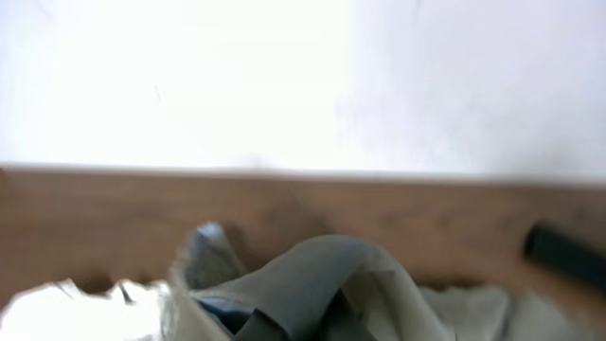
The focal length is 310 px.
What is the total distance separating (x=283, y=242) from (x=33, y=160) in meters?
0.504

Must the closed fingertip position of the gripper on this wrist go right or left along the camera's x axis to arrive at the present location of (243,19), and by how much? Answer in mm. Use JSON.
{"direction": "left", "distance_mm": 77}

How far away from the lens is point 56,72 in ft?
1.460

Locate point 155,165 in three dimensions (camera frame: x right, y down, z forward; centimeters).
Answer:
(-28.0, -1.1, 57.3)

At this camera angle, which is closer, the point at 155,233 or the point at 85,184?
the point at 155,233

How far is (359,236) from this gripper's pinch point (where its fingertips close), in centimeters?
40.9

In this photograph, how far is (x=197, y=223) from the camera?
0.496 metres

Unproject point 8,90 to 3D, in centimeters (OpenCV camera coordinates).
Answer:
(-45.4, -12.3, 46.7)

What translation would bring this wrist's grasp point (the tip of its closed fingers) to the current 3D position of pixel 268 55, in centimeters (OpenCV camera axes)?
(-5.0, -19.2, 32.6)

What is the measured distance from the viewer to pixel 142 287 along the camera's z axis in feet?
1.251

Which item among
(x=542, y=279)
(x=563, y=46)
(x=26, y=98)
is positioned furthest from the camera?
(x=26, y=98)

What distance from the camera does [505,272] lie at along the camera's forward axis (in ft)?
1.485

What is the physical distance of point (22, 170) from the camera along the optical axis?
1.851 feet

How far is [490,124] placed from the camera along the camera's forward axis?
0.493m

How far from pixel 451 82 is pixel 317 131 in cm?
21.2

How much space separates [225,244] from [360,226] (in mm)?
215

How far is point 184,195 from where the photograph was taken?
53.6 centimetres

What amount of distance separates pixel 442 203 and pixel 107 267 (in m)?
0.543

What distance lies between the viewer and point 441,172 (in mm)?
572

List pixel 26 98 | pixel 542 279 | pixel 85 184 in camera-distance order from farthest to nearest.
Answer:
pixel 85 184
pixel 26 98
pixel 542 279

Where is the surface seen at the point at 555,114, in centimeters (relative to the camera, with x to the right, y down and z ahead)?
(39.1, -8.9, 47.7)

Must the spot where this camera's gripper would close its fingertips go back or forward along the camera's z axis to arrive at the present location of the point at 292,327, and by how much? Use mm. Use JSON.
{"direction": "back", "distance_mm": 33}

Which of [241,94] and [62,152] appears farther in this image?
[62,152]

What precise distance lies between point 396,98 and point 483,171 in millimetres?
247

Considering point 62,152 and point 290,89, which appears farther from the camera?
point 62,152

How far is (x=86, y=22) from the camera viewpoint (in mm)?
394

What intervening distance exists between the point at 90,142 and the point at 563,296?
2.577 ft
